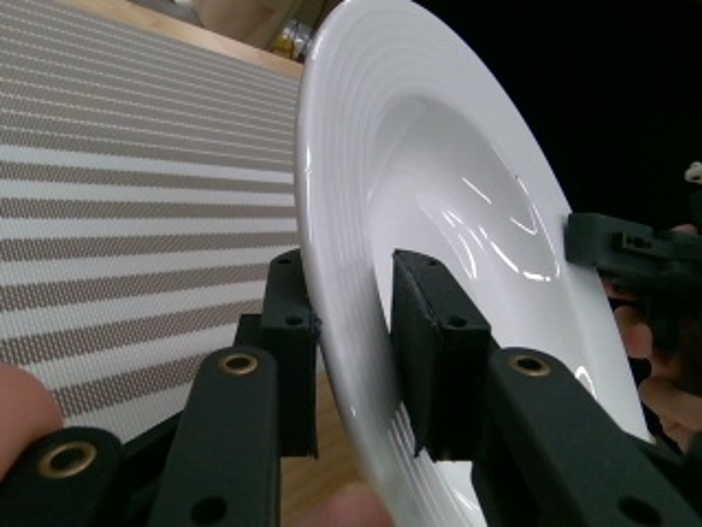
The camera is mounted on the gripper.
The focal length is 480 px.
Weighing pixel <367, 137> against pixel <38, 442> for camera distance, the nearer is pixel <38, 442>.
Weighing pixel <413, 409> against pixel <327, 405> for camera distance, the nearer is pixel <413, 409>.
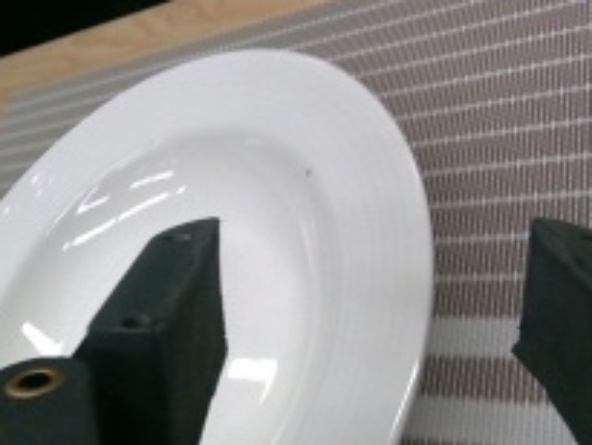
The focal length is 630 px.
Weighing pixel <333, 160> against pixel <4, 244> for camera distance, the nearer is pixel <333, 160>.
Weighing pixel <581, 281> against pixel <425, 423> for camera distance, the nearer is pixel <581, 281>.
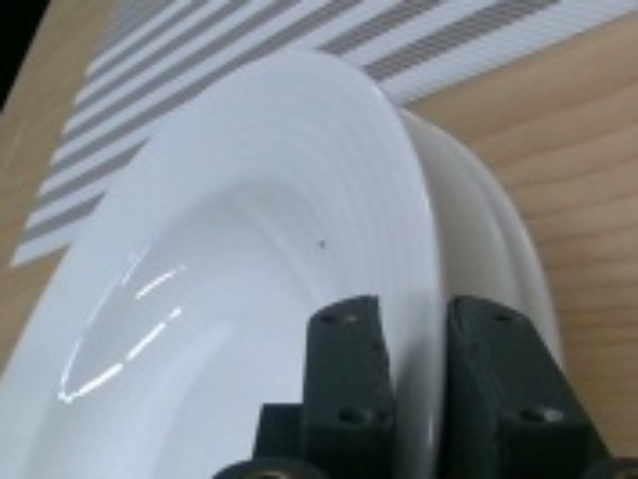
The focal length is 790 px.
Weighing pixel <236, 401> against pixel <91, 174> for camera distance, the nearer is pixel <236, 401>.
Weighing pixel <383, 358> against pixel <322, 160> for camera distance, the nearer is pixel <383, 358>.
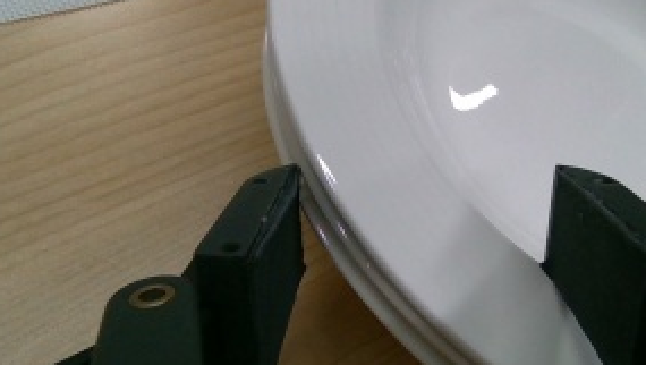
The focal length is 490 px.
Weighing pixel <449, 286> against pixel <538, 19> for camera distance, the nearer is pixel <449, 286>.
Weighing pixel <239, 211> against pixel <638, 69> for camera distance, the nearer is pixel <239, 211>.
